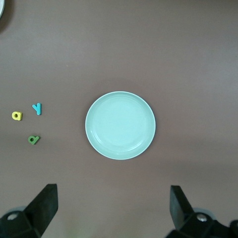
1. Under 20 cm from my fingertips to the green plate at (121,125)? Write 1 for yes and 0 for no.
0
